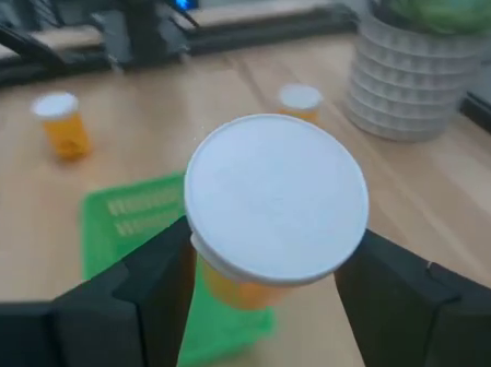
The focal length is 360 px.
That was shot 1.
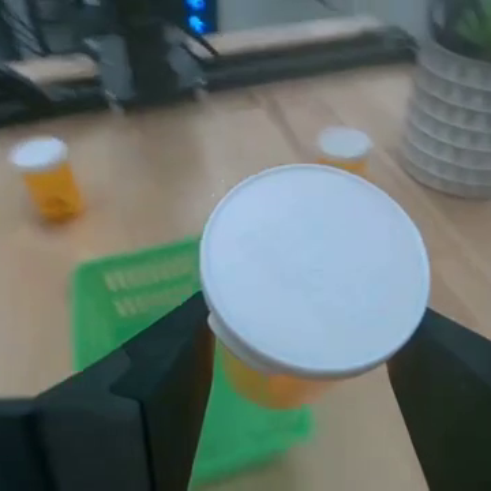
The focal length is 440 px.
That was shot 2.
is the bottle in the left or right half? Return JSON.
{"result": "left"}
